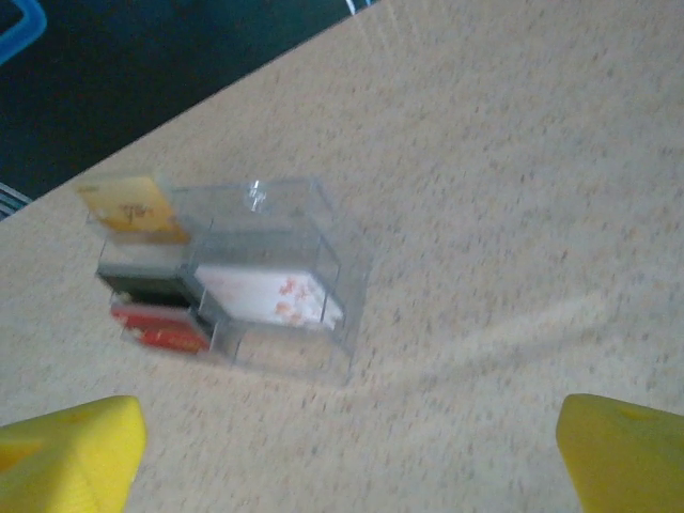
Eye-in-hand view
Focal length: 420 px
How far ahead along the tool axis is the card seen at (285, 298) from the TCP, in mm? ~157 millimetres.
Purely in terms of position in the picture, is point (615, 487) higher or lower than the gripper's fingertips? Lower.
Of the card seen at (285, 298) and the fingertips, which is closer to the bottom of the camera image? The fingertips.
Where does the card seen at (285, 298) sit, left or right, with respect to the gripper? Left.
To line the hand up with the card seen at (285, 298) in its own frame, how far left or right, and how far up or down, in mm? Left: 38 millimetres; down: 65 millimetres.
